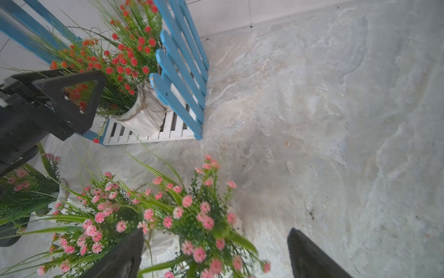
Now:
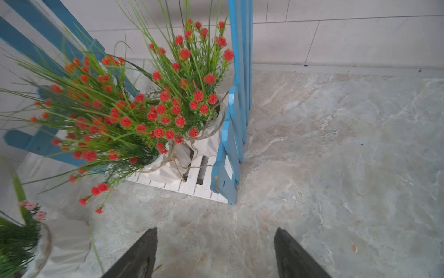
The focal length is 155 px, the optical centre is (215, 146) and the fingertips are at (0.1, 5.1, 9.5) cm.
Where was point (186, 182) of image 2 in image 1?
[163, 131]
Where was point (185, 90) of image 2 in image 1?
[134, 41]
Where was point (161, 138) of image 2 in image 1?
[123, 75]
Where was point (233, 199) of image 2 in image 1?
[199, 134]
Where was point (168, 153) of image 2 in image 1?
[140, 100]
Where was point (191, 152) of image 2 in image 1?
[165, 109]
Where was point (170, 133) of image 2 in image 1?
[128, 69]
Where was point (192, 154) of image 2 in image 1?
[165, 111]
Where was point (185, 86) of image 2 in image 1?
[134, 38]
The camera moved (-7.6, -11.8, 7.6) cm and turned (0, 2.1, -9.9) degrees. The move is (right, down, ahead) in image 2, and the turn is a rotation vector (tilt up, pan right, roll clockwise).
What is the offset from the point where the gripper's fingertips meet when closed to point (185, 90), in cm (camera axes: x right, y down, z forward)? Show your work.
Same point in image 1: (134, 41)
Lens distortion: small, but non-square pixels can throw off triangulation
Estimated depth ≈ 16.8 cm
Right of the camera ≈ -3.2 cm
Down from the camera ≈ -5.7 cm
Offset = (right, down, depth) - fingertips = (-3.2, -5.7, 16.8) - (0.1, 5.1, 9.5) = (-3.3, -10.8, 7.3) cm
Between the fingers? no
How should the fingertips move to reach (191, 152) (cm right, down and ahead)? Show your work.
Same point in image 1: (165, 109)
Lens distortion: small, but non-square pixels can throw off triangulation
Estimated depth ≈ 31.8 cm
Right of the camera ≈ -4.8 cm
Down from the camera ≈ 1.1 cm
Offset = (right, down, depth) - fingertips = (-4.8, 1.1, 31.8) - (0.1, 5.1, 9.5) = (-4.9, -4.0, 22.3) cm
Between the fingers? no
